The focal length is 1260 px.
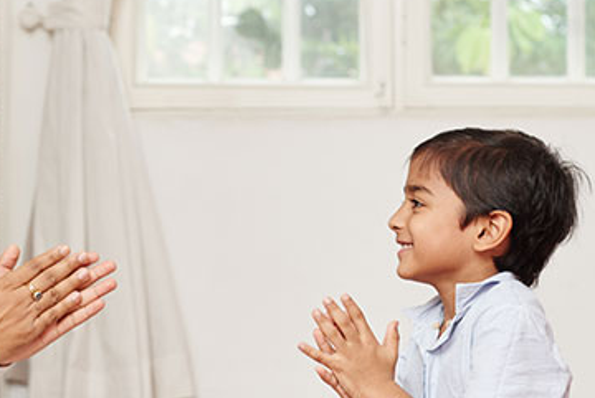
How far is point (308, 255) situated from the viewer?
12.7 ft

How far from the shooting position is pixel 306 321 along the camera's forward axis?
3.85 meters

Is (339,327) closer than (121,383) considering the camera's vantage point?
Yes

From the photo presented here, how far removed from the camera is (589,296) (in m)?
3.91

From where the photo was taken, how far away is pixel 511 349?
1569 mm

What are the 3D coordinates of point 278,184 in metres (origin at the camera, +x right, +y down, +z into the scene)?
(-0.06, -0.05, 3.90)

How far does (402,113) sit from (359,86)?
0.16m

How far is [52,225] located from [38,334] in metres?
2.17

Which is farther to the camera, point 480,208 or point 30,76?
point 30,76

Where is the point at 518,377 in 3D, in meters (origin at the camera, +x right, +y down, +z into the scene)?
(0.27, 0.22, 1.56)

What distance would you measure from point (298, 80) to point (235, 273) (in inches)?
25.6

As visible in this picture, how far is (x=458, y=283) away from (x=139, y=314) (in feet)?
6.53

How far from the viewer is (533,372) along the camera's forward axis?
1.57 metres

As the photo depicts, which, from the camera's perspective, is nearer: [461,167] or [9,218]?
[461,167]

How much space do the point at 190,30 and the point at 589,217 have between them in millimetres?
1369

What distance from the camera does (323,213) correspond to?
3.90 m

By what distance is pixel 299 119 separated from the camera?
3922mm

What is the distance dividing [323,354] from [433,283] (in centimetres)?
27

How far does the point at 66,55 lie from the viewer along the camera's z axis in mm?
3731

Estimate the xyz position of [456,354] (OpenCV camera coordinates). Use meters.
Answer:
(0.21, 0.21, 1.67)

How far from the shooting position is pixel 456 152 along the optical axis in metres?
1.73
